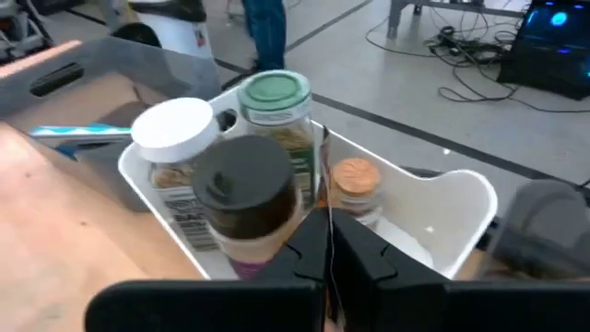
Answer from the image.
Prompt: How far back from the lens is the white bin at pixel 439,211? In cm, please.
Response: ~18.4 cm

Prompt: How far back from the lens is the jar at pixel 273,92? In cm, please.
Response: ~17.5 cm

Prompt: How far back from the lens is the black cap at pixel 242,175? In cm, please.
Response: ~12.3 cm

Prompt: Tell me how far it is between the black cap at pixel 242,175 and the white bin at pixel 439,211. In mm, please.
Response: ~128 mm

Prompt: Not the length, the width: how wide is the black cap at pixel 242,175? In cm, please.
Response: ~3.9 cm

